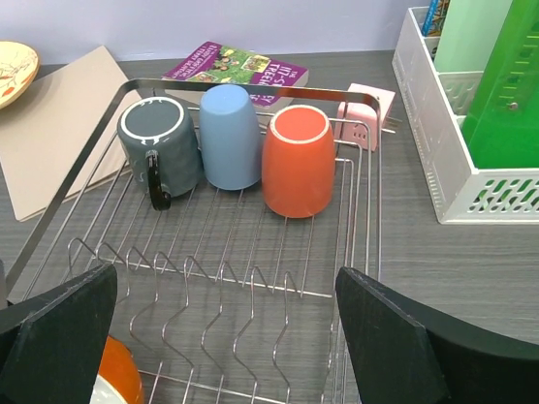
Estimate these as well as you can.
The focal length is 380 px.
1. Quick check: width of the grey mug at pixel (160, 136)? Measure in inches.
Looks like 3.1 inches.
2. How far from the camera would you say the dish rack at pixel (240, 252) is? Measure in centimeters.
44.6 centimeters.
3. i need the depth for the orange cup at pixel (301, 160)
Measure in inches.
Depth: 14.5 inches.
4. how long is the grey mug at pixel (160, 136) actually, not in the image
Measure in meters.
Estimated 0.117 meters.
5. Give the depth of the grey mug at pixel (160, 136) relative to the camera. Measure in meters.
Around 0.400 meters.
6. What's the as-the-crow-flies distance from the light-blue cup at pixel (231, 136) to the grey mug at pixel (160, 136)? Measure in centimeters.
Best guess: 7.5 centimeters.
